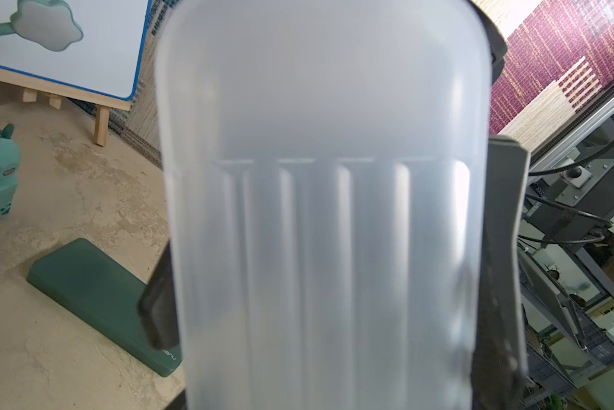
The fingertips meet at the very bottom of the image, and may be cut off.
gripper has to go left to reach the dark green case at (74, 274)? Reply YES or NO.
YES
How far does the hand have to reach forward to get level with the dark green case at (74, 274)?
Looks like 233 mm.
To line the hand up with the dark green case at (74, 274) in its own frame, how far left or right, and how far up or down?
It's 317 mm left and 126 mm down in the gripper's frame.
